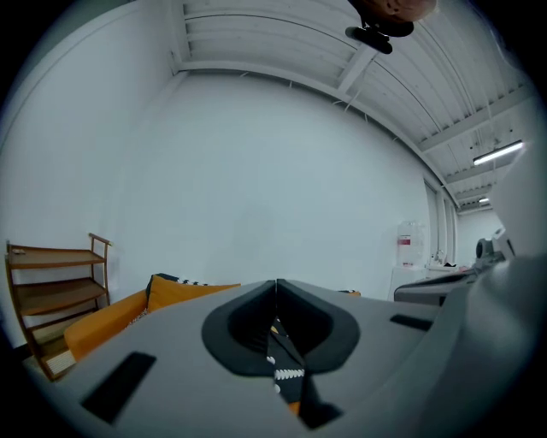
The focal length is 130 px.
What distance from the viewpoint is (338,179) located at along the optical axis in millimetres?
963

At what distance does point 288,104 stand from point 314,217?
42.22 inches

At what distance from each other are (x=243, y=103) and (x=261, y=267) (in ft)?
4.300

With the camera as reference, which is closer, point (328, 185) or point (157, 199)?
point (157, 199)

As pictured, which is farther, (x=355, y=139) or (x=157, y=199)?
(x=355, y=139)

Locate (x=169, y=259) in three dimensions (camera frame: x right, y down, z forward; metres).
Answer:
(-0.630, 0.247, 0.642)

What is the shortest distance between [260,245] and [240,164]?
544mm

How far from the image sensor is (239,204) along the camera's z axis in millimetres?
774

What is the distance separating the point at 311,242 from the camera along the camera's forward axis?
84.3 centimetres

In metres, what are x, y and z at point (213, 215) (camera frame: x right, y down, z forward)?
(-0.361, -0.023, 0.732)

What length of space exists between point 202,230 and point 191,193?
0.242 m

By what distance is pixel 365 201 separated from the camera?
39.36 inches

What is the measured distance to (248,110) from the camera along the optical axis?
0.873m

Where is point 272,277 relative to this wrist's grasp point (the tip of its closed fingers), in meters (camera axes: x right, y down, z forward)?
(-0.015, 0.311, 0.649)

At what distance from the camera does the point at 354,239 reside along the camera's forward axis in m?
0.925

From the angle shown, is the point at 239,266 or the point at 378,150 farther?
the point at 378,150

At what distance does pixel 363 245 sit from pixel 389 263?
45.2 cm

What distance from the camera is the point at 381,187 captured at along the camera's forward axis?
3.530ft

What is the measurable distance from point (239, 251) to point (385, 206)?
1.406 m

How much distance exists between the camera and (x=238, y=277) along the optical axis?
28.31 inches

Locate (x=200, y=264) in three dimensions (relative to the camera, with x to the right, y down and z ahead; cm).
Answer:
(-43.2, 27.1, 68.2)

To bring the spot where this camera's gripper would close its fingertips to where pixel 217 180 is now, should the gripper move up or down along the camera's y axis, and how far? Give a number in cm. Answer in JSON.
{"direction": "up", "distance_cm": 30.0}

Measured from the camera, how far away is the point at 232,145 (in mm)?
807

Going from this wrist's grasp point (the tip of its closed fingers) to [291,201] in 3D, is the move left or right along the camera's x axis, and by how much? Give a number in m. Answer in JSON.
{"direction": "right", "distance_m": 0.115}

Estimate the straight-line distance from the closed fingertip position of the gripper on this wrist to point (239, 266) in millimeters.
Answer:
693
